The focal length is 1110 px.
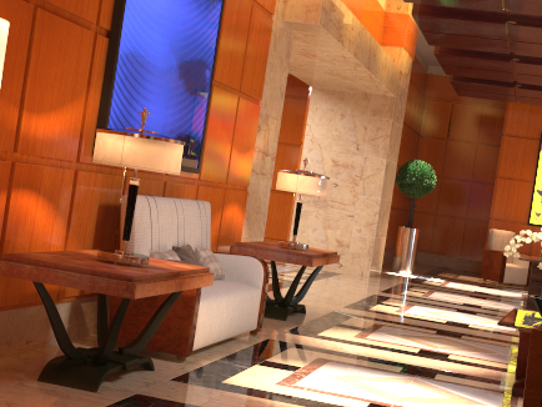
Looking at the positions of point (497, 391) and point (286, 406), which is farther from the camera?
point (497, 391)

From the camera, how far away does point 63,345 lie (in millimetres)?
5522

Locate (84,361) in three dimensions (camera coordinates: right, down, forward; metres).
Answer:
(-0.94, 0.80, 5.57)

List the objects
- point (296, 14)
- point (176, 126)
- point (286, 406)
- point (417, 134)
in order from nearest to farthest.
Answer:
point (286, 406), point (176, 126), point (296, 14), point (417, 134)

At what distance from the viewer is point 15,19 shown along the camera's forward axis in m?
5.40

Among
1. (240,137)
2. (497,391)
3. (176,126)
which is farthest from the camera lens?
(240,137)

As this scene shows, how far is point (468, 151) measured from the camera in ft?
76.2

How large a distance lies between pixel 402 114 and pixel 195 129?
9889 mm

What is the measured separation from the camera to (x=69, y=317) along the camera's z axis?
671 centimetres

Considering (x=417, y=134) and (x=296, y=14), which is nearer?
(x=296, y=14)

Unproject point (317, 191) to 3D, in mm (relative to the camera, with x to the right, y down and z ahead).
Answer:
(401, -102, 9530)

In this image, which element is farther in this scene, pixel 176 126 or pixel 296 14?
pixel 296 14

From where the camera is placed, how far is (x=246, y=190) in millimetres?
10263

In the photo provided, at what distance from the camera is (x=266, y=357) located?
7.24 meters

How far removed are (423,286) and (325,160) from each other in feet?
7.94

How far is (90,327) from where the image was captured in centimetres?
707

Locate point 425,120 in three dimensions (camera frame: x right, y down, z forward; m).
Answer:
(3.25, -1.75, 23.44)

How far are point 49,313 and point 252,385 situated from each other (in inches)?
51.2

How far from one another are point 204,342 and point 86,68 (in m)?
1.83

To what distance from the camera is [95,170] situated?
6706 millimetres

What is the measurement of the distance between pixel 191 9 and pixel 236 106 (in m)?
1.78

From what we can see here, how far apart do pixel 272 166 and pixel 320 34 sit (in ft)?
4.74

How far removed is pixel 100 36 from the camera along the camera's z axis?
643cm
